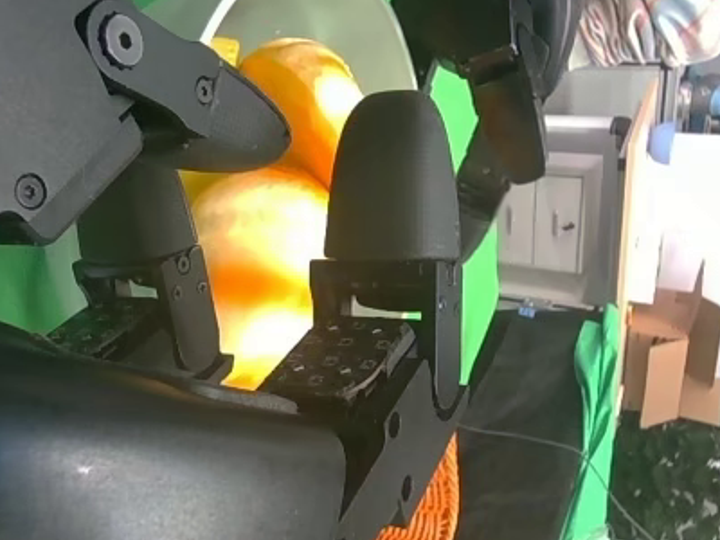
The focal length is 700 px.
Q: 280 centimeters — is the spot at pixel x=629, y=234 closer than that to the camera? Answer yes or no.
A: yes
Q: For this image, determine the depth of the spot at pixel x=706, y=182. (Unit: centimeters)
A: around 234.1 centimeters
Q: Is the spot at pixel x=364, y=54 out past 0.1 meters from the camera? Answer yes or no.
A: yes
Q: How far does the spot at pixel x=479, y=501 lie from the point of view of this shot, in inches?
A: around 42.4 inches
